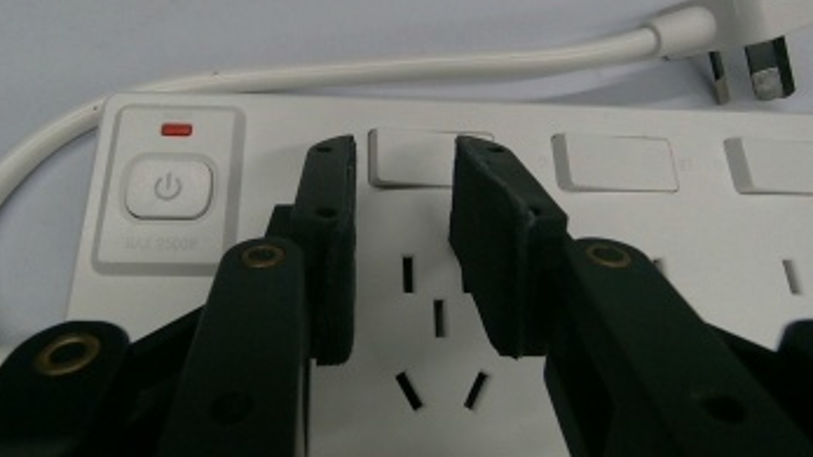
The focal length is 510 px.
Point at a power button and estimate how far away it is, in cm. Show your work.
Pixel: (167, 186)
Edges: (127, 187), (212, 187)
Apparent size = 212 − 127 = 85 px
Real size ≈ 1.8 cm
Depth = focal length × real size ÷ apparent size = 510 × 1.8 ÷ 85 = 10.8 cm
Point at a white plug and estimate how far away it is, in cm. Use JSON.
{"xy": [774, 5], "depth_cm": 13.0}
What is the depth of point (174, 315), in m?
0.103
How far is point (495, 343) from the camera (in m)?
0.081
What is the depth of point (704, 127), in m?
0.126
